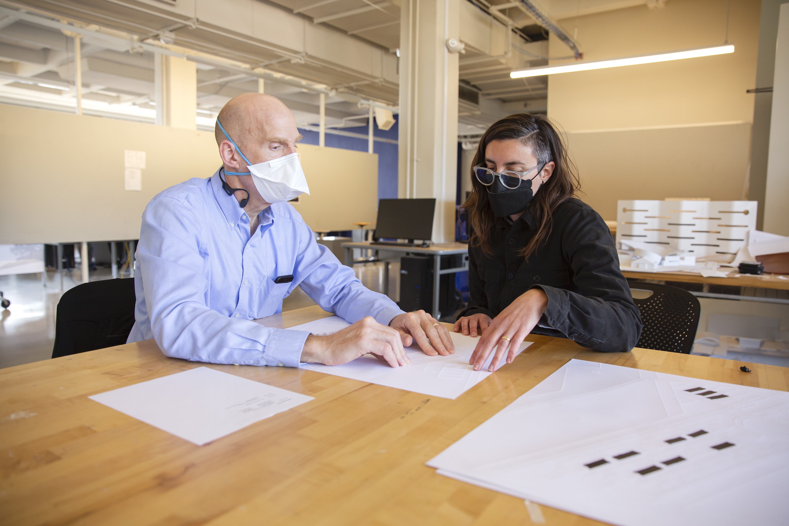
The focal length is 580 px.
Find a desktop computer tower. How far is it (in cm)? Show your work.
Position in the image: (424, 284)
Edges: (400, 268), (454, 300)
Apparent span = √((454 − 400)² + (300 − 268)²) = 63 px
True span ≈ 44.3 cm
Distance = focal length × true span ÷ apparent span = 580 × 44.3 ÷ 63 = 407.8 cm
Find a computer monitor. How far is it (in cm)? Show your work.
Position in the image: (405, 218)
Edges: (376, 222), (432, 216)
Apparent span = √((432 − 376)² + (222 − 216)²) = 56 px
True span ≈ 41.4 cm
Distance = focal length × true span ÷ apparent span = 580 × 41.4 ÷ 56 = 428.8 cm
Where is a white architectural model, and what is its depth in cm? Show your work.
Position in the image: (687, 225)
Edges: (616, 222), (755, 227)
Apparent span = √((755 − 616)² + (227 − 222)²) = 139 px
True span ≈ 69.2 cm
Distance = focal length × true span ÷ apparent span = 580 × 69.2 ÷ 139 = 288.7 cm
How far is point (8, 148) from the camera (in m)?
4.068
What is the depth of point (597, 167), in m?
5.282
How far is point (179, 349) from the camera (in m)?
1.183
